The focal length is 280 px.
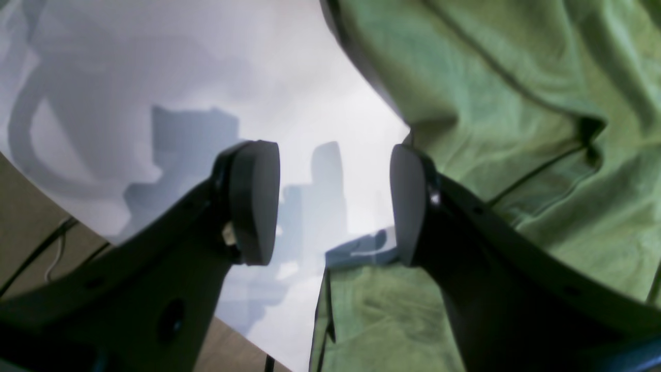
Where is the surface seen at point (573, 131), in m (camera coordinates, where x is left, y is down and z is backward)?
(-0.156, -0.035, -0.180)

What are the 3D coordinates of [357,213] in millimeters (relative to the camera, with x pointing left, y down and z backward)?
(-16, 17, -179)

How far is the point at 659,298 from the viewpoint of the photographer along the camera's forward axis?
0.721 feet

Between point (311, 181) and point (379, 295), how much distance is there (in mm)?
93

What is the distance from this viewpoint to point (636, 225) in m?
0.21

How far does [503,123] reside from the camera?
17.3 centimetres

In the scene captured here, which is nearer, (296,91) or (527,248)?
(527,248)

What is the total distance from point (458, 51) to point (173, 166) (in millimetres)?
174

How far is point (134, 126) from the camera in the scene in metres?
0.15

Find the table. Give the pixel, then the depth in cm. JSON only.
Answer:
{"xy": [206, 62], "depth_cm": 14.7}

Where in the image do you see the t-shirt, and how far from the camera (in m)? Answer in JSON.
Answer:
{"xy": [517, 104], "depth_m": 0.172}

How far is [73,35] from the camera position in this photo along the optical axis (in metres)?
0.14

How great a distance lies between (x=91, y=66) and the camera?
14.2 centimetres

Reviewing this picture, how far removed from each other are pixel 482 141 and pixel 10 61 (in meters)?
0.26

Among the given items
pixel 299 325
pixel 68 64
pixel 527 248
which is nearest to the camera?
pixel 527 248

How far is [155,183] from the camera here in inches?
6.31

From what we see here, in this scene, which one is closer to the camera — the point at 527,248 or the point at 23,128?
the point at 527,248

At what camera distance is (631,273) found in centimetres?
21.6

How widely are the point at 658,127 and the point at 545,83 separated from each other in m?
0.09
